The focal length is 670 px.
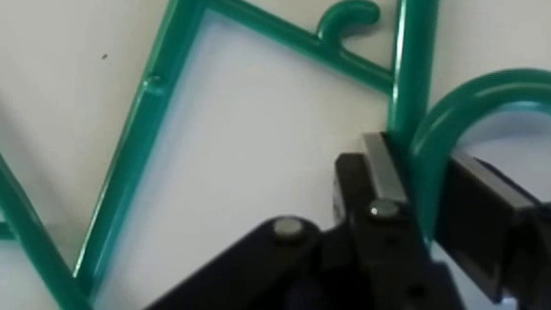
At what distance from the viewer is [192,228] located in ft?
0.60

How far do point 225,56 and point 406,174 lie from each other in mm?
51

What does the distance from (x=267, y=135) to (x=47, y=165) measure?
0.06 m

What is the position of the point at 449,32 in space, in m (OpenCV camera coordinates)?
(0.039, -0.027, 0.147)

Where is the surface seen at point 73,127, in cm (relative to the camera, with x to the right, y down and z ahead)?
(-5.4, -0.8, 17.9)

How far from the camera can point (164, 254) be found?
0.619 feet

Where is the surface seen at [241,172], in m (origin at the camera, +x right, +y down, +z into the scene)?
(-0.009, 0.004, 0.173)

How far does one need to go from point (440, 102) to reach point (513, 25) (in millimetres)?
23

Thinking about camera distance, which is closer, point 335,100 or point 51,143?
point 335,100

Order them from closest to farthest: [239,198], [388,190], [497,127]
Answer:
[388,190] < [497,127] < [239,198]

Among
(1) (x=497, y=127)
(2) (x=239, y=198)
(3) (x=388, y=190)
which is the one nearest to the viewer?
(3) (x=388, y=190)

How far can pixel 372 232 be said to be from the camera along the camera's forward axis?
0.12 meters

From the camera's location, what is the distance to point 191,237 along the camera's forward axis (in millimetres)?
185

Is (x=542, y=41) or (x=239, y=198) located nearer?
(x=542, y=41)

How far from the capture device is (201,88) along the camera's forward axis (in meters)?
0.17

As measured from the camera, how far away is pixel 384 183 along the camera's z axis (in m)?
0.14

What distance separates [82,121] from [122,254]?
0.132 feet

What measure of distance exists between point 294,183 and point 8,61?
82mm

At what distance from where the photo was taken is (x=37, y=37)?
0.560ft

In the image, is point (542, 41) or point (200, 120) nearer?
point (542, 41)

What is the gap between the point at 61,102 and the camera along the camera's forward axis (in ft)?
0.58

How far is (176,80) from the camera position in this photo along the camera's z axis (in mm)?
166

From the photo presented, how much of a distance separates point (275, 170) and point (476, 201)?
54mm
